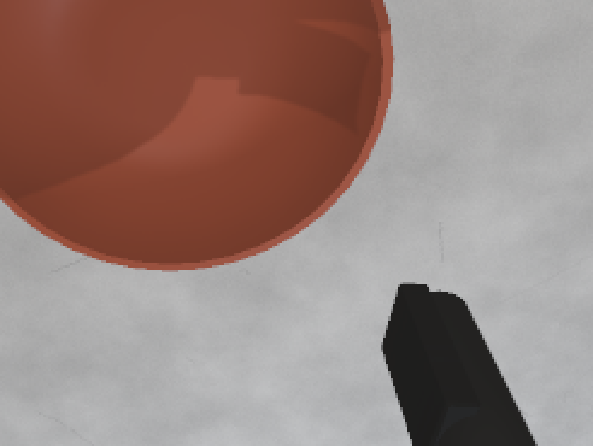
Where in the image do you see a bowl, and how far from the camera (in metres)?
(167, 59), 0.220 metres

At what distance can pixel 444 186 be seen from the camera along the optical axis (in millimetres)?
269

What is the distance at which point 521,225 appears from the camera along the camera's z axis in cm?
28.4

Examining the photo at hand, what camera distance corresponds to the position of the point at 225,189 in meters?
0.240

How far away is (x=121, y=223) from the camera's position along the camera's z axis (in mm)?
232

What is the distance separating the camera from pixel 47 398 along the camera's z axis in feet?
1.005

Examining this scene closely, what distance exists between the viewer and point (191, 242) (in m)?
0.235
